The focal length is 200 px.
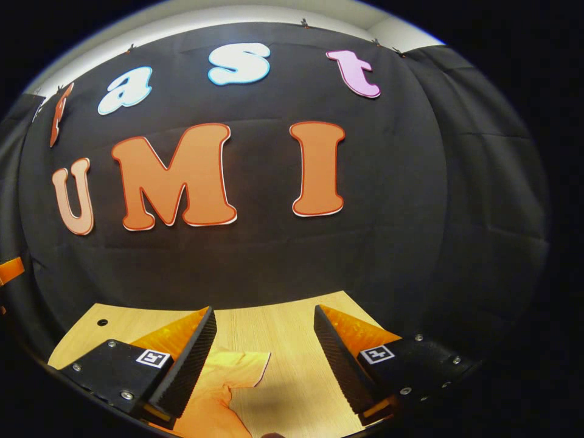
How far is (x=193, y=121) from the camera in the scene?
16.56 inches

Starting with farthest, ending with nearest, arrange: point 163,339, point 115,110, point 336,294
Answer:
point 336,294
point 115,110
point 163,339

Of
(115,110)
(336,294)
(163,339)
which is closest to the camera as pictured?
(163,339)

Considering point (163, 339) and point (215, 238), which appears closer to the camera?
point (163, 339)

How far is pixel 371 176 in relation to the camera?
0.59 m

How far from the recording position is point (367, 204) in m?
0.61

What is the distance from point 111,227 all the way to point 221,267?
0.40m

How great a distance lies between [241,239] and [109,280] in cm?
56.4

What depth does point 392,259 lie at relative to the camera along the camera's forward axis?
691mm

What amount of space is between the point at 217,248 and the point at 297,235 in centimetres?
24.0

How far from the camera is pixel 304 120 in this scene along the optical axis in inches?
19.29

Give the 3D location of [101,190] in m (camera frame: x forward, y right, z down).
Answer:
(0.381, -0.575, -0.109)

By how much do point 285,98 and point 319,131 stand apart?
0.15 m

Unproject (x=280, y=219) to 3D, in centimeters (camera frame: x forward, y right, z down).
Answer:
(55.1, -3.3, 0.3)

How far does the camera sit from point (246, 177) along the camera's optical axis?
0.49 metres

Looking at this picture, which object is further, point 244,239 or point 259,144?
point 244,239

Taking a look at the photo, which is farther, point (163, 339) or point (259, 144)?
point (259, 144)

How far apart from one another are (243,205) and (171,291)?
430mm

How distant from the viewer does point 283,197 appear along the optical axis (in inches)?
21.11

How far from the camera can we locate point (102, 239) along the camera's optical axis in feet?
1.36

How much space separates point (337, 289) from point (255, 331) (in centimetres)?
35.4

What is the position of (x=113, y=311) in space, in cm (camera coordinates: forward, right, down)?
(46.3, -72.3, 44.9)

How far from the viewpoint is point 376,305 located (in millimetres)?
731
